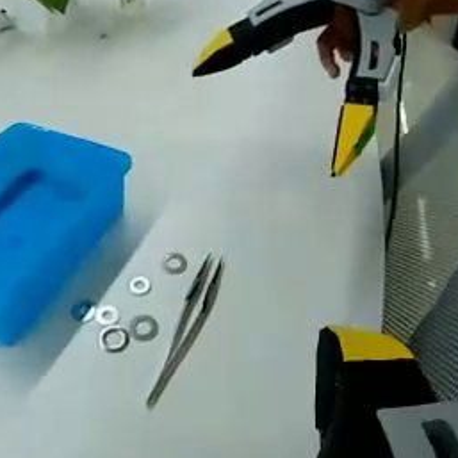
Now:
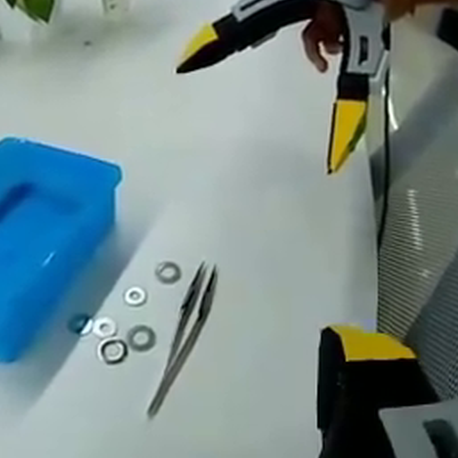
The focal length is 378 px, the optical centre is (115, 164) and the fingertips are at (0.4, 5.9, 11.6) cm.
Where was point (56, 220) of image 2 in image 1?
[63, 206]
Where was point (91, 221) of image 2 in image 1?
[98, 209]
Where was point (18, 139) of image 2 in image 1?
[29, 125]
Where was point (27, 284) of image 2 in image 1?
[32, 268]
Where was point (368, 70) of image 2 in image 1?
[377, 75]
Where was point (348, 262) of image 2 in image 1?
[353, 261]
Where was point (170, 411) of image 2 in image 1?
[171, 402]
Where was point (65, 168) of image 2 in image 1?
[74, 155]
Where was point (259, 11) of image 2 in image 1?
[274, 16]
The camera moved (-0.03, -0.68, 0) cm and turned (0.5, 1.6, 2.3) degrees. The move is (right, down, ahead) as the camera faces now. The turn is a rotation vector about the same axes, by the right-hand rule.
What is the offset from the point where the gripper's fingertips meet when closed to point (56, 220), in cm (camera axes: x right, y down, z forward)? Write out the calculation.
Match in image 1: (63, 206)
Lens distortion: small
Corrected for the turn = (63, 206) rotated by (-0.5, -1.6, -2.3) degrees = (54, 212)
Shift in y = 212 − 220 = -8 px, too small to triangulate
Depth by eye ≈ 31.9 cm
Right of the camera = (x − centre x) × depth ÷ focal length = (56 − 115) × 31.9 ÷ 378 = -5.0 cm
Down from the camera = (y − centre y) × depth ÷ focal length = (220 − 164) × 31.9 ÷ 378 = 4.7 cm
Offset = (right, down, depth) − fingertips = (-5.0, 4.7, 31.9) − (0.4, 5.9, 11.6) = (-5.4, -1.2, 20.3) cm
Would the fingertips close on that exact spot? no
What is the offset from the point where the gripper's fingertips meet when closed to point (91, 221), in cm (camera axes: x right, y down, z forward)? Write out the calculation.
Match in image 1: (98, 209)
Lens distortion: small
Corrected for the turn = (98, 209) rotated by (-0.5, -1.6, -2.3) degrees = (89, 213)
Shift in y = 213 − 221 = -8 px, too small to triangulate
Depth by eye ≈ 27.0 cm
Right of the camera = (x − centre x) × depth ÷ focal length = (91 − 115) × 27.0 ÷ 378 = -1.7 cm
Down from the camera = (y − centre y) × depth ÷ focal length = (221 − 164) × 27.0 ÷ 378 = 4.1 cm
Offset = (right, down, depth) − fingertips = (-1.7, 4.1, 27.0) − (0.4, 5.9, 11.6) = (-2.1, -1.8, 15.4) cm
Would the fingertips close on that exact spot? no
